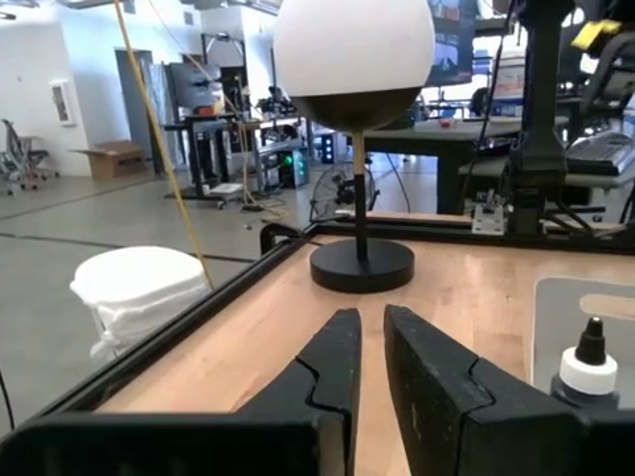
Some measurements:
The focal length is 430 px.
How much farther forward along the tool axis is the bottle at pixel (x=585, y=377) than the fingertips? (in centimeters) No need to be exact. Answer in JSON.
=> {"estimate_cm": 10}
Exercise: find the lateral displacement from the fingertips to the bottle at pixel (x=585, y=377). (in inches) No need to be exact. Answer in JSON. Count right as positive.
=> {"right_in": 5}
